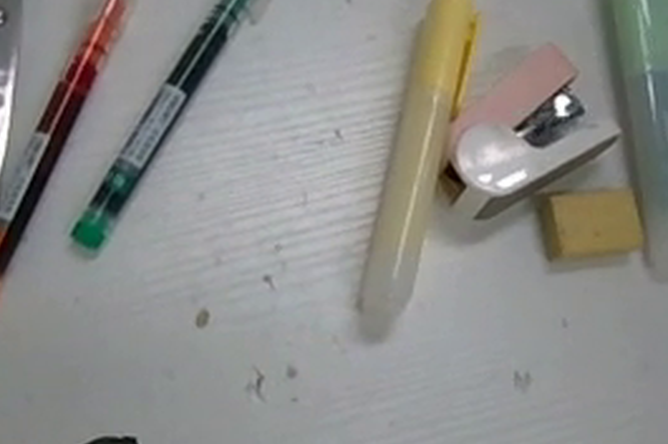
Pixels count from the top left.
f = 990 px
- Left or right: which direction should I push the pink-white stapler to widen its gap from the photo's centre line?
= right
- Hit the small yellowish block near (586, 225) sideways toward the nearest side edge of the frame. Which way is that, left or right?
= right
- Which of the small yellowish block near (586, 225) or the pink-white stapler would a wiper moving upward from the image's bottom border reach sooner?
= the small yellowish block
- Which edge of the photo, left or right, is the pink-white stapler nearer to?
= right
